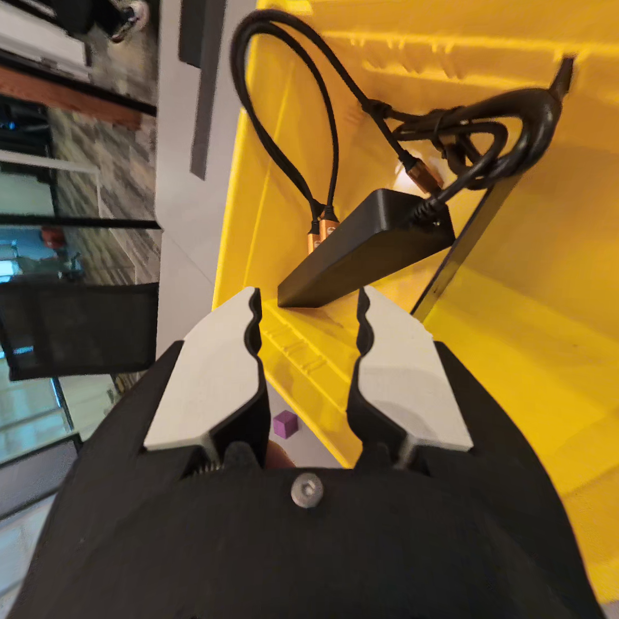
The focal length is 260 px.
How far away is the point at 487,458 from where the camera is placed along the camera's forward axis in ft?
0.189

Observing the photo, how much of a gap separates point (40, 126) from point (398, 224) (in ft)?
22.446

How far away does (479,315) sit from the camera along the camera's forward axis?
7.17 inches

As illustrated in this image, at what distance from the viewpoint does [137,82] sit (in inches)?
79.05

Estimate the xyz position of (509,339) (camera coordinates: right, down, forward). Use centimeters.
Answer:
(13.4, 2.0, 17.4)

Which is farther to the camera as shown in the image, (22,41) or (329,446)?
(22,41)

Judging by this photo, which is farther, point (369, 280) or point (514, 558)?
point (369, 280)

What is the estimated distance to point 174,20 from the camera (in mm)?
366

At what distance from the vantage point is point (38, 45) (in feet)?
7.659

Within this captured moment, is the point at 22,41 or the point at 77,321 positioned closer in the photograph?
the point at 77,321

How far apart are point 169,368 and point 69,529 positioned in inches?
1.54

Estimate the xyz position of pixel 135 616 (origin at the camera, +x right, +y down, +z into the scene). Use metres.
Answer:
(-0.024, 0.043, 0.036)

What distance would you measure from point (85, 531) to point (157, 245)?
9.028 ft

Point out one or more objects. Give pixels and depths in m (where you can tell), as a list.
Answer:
- looped black cable (288, 111)
- yellow bin (502, 301): 0.172 m
- black USB hub (365, 247): 0.127 m
- small purple cube (285, 423): 0.354 m

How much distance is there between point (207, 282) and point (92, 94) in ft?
5.384

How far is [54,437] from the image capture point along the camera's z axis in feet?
12.780

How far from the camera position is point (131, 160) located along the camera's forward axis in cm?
239.5

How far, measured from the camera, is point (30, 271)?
4.326 meters
